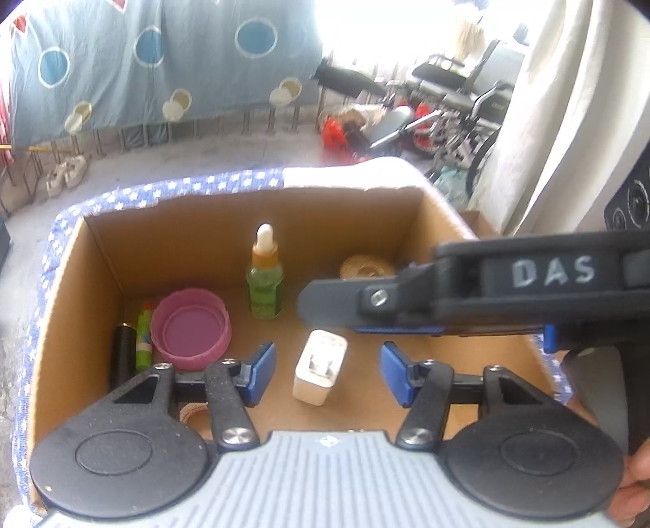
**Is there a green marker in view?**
Yes.

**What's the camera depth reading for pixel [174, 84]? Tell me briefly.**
116.1 centimeters, roughly.

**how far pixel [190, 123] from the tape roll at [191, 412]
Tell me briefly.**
~168.7 centimeters

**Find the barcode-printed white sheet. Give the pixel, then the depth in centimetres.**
I can't see the barcode-printed white sheet here.

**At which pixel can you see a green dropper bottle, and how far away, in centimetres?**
[265, 280], 23.8 centimeters

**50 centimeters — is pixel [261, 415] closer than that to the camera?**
Yes.

